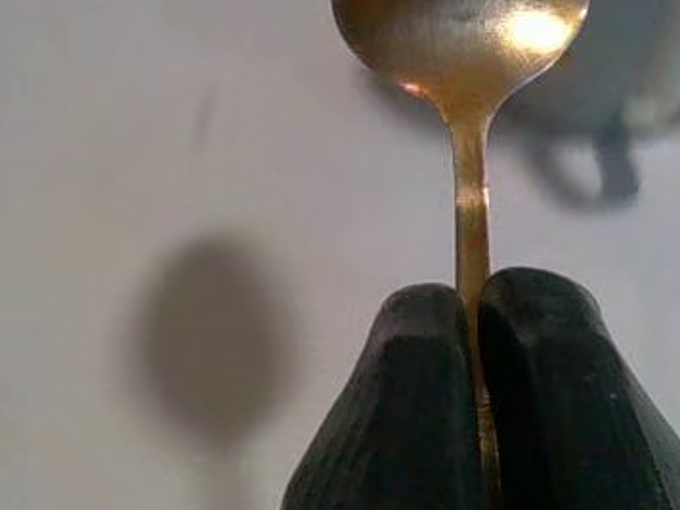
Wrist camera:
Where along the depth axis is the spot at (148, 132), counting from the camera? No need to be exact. Its depth is about 10 inches.
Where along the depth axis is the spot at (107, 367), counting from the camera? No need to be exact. Its depth is about 7 inches.
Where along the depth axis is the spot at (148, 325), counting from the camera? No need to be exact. Its depth is about 8 inches.
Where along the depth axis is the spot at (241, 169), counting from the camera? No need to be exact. Its depth is about 9 inches.
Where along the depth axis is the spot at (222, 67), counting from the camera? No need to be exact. Its depth is about 11 inches.
